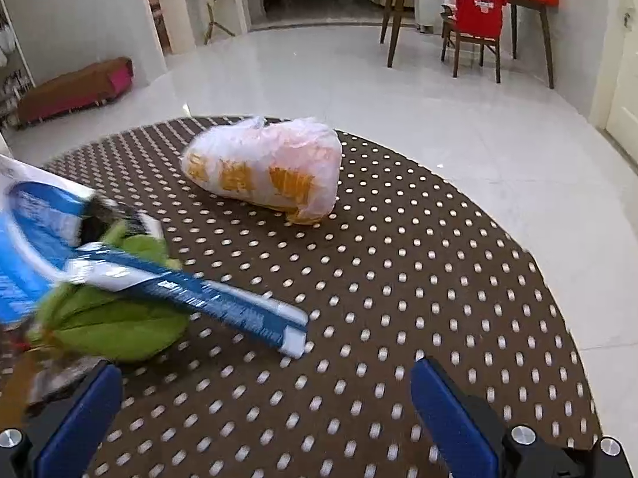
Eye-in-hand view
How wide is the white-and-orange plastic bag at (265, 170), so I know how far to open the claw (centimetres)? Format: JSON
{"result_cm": 4.8}
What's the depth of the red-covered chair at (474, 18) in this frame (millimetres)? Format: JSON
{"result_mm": 1742}
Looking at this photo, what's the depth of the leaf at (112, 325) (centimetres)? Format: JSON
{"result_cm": 13.6}
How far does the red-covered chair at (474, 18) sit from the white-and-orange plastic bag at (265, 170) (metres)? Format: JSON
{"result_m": 2.667}
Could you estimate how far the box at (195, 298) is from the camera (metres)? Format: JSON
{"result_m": 0.134}
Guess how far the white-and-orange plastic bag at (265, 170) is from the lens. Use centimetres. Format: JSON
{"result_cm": 18.1}
